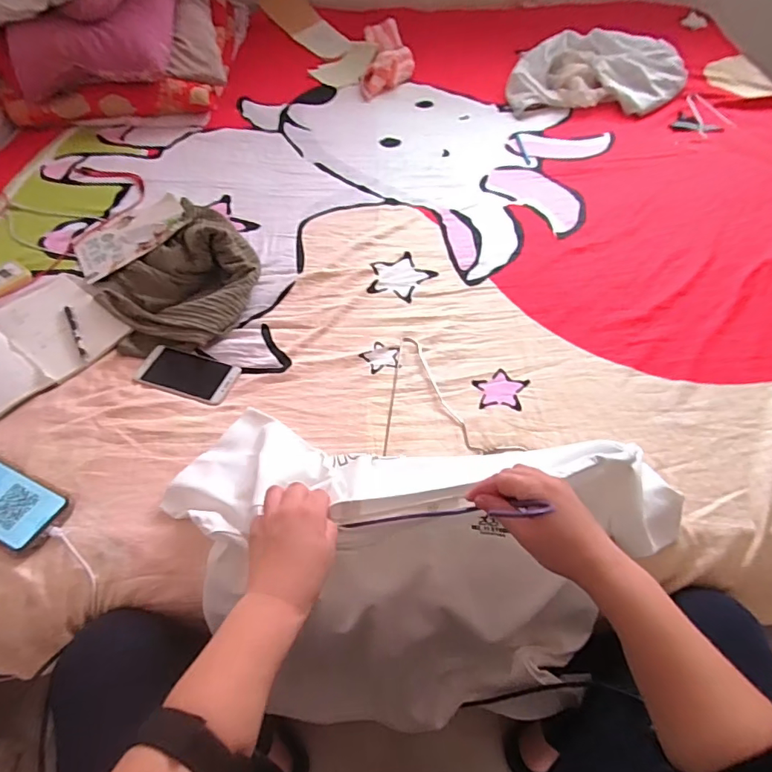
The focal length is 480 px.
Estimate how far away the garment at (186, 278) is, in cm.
80.7
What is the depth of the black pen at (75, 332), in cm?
77.1
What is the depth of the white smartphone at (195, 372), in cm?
73.4
